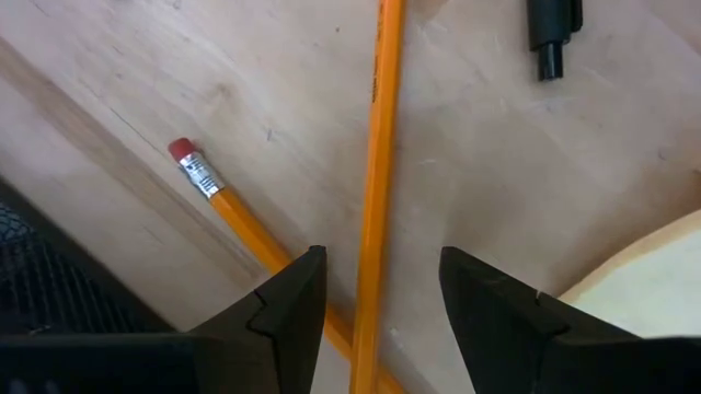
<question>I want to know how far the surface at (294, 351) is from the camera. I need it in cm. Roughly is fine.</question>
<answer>Maybe 7 cm.</answer>
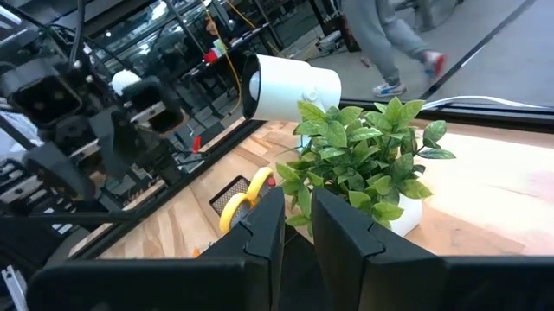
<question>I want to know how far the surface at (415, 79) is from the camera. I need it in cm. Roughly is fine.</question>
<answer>Maybe 234 cm.</answer>
